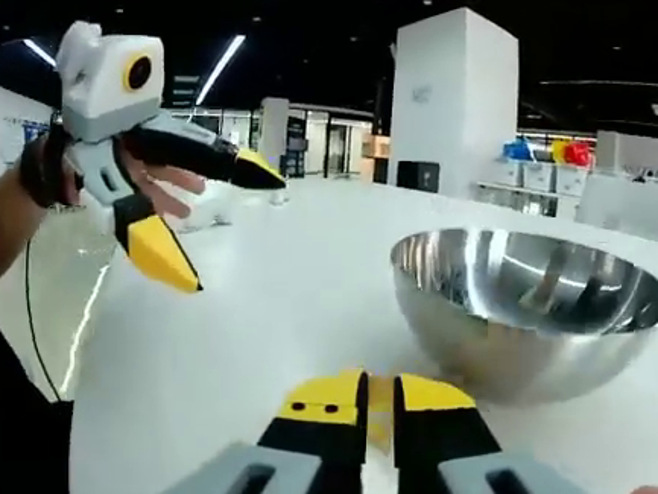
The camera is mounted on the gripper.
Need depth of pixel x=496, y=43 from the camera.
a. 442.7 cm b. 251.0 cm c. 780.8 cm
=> b
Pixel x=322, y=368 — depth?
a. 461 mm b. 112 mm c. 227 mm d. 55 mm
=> c
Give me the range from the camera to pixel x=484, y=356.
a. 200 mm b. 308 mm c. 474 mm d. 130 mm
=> d
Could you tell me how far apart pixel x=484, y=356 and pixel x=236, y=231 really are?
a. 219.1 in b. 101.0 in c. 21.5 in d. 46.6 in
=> c
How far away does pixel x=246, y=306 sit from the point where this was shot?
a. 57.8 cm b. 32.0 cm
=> b
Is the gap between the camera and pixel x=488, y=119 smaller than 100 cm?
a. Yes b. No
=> b
